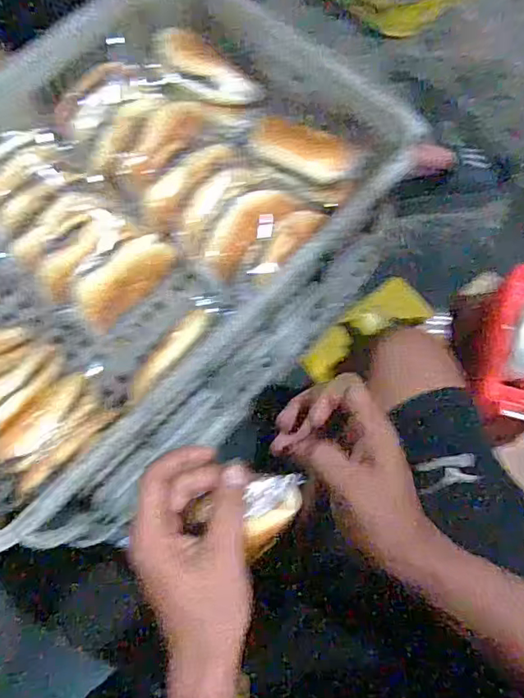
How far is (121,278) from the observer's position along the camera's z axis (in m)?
0.639

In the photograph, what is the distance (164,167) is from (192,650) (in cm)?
53.9

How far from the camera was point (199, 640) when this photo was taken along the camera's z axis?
1.080 feet

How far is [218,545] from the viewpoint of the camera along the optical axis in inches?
13.37

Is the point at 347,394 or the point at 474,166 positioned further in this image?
the point at 474,166

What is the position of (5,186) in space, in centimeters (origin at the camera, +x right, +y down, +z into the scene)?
(-30.9, -19.5, 65.8)

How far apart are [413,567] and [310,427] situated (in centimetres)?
10.8

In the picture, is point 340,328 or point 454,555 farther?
point 340,328

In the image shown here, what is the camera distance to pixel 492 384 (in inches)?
24.51

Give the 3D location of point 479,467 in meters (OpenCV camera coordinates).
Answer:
(0.202, 0.110, 0.509)

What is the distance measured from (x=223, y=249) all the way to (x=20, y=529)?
36.6 centimetres

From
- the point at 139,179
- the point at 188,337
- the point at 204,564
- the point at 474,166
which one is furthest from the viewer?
the point at 474,166

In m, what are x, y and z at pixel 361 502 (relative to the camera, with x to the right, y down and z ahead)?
(0.063, 0.097, 0.348)

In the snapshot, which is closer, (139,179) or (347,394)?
(347,394)

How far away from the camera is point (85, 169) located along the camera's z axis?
0.668 metres

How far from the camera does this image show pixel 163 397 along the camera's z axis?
55.5 centimetres

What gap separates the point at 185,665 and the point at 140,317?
1.358 feet

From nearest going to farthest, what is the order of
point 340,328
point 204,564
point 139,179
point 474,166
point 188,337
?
point 204,564 < point 188,337 < point 139,179 < point 340,328 < point 474,166

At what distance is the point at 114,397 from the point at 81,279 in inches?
5.44

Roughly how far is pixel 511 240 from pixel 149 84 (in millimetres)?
726

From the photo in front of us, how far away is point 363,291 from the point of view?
3.095 ft

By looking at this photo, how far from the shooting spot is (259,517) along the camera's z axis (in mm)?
361

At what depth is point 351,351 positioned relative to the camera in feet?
3.014
